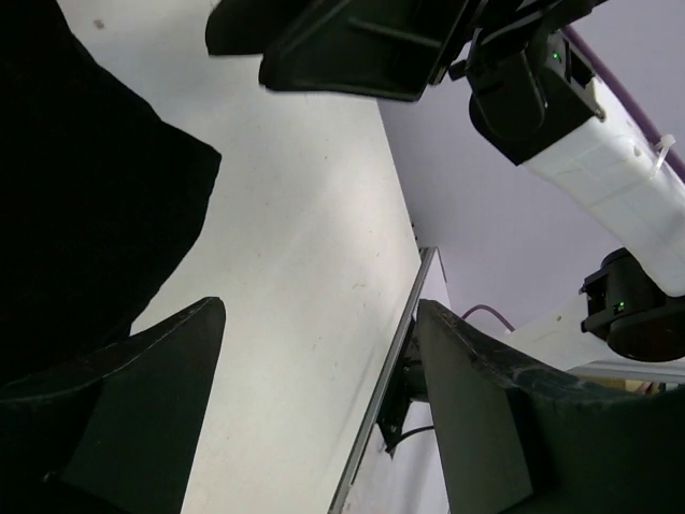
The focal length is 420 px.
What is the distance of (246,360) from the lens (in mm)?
351

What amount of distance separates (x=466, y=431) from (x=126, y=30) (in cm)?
29.9

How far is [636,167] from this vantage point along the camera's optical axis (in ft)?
0.924

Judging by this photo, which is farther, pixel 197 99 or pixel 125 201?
pixel 197 99

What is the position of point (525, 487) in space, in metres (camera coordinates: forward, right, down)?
(0.068, 0.029, 0.037)

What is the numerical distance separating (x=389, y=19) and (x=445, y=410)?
5.45 inches

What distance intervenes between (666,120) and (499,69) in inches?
19.28

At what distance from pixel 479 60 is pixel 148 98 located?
0.210m

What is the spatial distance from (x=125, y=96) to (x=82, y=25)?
0.049 meters

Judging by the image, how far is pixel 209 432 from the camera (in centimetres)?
31.1

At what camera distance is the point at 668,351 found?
0.367m

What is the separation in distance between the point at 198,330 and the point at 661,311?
1.225 ft

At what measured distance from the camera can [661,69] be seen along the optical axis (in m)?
0.544

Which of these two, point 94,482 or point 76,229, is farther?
point 76,229

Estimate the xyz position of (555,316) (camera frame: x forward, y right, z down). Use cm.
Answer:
(46.2, 23.2, 6.5)

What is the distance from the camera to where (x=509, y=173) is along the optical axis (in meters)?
0.699

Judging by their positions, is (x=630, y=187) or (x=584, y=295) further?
(x=584, y=295)

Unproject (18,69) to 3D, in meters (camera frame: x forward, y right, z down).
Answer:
(0.192, -0.150, -0.087)

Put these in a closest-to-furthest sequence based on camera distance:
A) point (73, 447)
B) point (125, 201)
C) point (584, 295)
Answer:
point (73, 447) < point (125, 201) < point (584, 295)

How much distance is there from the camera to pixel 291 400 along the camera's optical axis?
40.6cm

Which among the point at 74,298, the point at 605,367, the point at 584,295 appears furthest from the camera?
the point at 605,367

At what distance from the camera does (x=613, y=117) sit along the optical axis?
0.270 metres

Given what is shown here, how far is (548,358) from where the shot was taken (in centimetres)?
46.6
